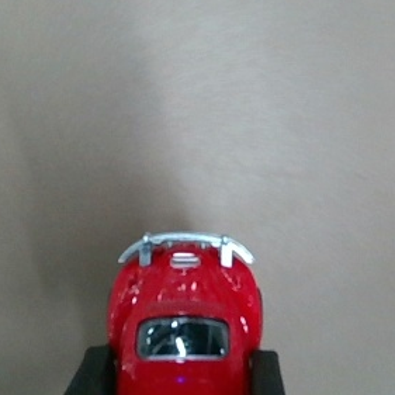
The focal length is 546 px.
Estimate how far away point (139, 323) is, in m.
0.145
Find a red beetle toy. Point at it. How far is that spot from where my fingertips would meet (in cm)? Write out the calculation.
Where the fingertips would meet: at (185, 383), depth ≈ 16.4 cm
Red beetle toy: at (184, 387), depth ≈ 14.0 cm
Ahead = object depth - fingertip depth = 14.0 - 16.4 = -2.4 cm
Right of the fingertips ≈ 0.1 cm
Down from the fingertips ≈ -0.7 cm
Straight-line distance = sqrt(ahead^2 + right^2 + down^2) = sqrt((-2.4)^2 + 0.1^2 + (-0.7)^2) = 2.5 cm
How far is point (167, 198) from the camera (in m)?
0.234
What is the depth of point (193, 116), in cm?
23.2
